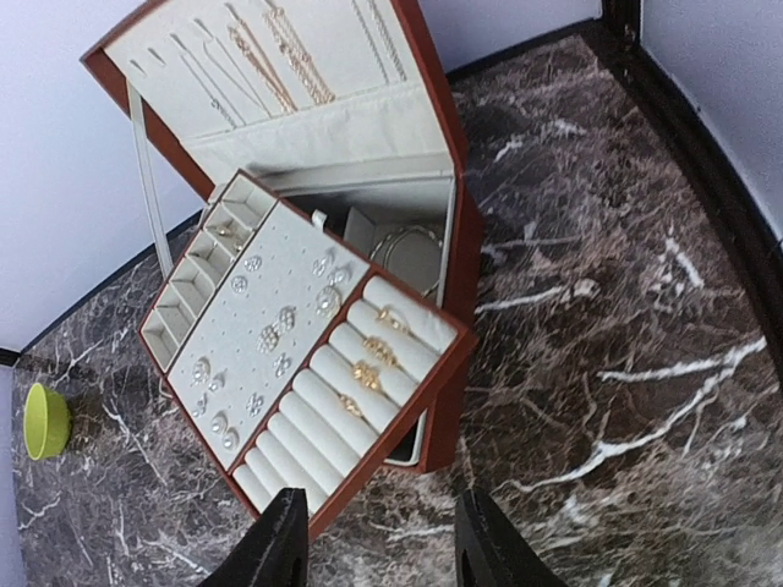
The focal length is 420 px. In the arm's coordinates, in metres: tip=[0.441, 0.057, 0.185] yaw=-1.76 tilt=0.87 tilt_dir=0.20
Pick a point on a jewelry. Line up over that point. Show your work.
Jewelry: at (365, 373)
Where the gripper would land: (497, 460)
Gap right in the picture ≈ -0.048 m
Gap up in the picture ≈ 0.049 m
Picture right, in the arm's axes = (cos(yaw), sin(yaw)) = (cos(-1.76), sin(-1.76)) = (-0.188, -0.982)
Picture up, in the arm's axes = (-sin(yaw), cos(yaw)) = (0.982, -0.188)
Move = gap right × picture right + gap up × picture up = -0.048 × (-0.188, -0.982) + 0.049 × (0.982, -0.188) = (0.057, 0.038) m
Goal = tip + move = (0.441, 0.057) + (0.057, 0.038) = (0.498, 0.095) m
Length of the move = √(0.057² + 0.038²) = 0.069 m
Lined up before moving (within 0.02 m)? 0.069 ≥ 0.02, so no
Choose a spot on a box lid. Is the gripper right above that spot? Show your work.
Box lid: at (264, 88)
Where the gripper would land: (497, 460)
Gap right in the picture ≈ -0.100 m
Gap up in the picture ≈ 0.225 m
Picture right, in the arm's axes = (cos(yaw), sin(yaw)) = (cos(-1.76), sin(-1.76)) = (-0.188, -0.982)
Picture up, in the arm's axes = (-sin(yaw), cos(yaw)) = (0.982, -0.188)
Move = gap right × picture right + gap up × picture up = -0.100 × (-0.188, -0.982) + 0.225 × (0.982, -0.188) = (0.240, 0.056) m
Goal = tip + move = (0.441, 0.057) + (0.240, 0.056) = (0.681, 0.113) m
Length of the move = √(0.240² + 0.056²) = 0.246 m
Lined up (within 0.02 m)? 0.246 ≥ 0.02, so no
